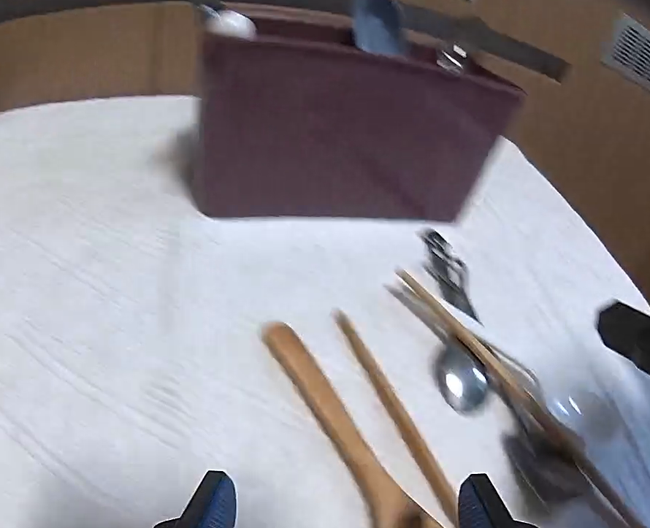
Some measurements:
Operator: Please report how much more distance separates the camera from the point at (512,330) than from the point at (242,450). Answer in a sentence.
Robot: How much farther the point at (512,330) is than the point at (242,450) from the camera: 0.082 metres.
Operator: What's the distance to the point at (512,386) from the camera position? Answer in a sentence.
Robot: The image puts the point at (512,386) at a depth of 0.191 metres.
Operator: how far apart the point at (512,386) and the point at (55,327)
Answer in a sentence.
Robot: The distance separating the point at (512,386) and the point at (55,327) is roughly 0.210 metres.
Operator: Is distance camera to the point at (191,347) smaller than 0.4 metres?
Robot: yes
Operator: Give me the depth of the point at (55,327). Answer in a sentence.
Robot: The point at (55,327) lies at roughly 0.171 metres from the camera.
Operator: If I'm looking through this camera, how far away is the point at (275,346)? Answer in a sentence.
Robot: The estimated depth of the point at (275,346) from the camera is 0.184 metres.
Operator: camera to the point at (105,16) distance pls
Answer in a sentence.
Robot: Judging by eye, the point at (105,16) is 0.336 metres from the camera.
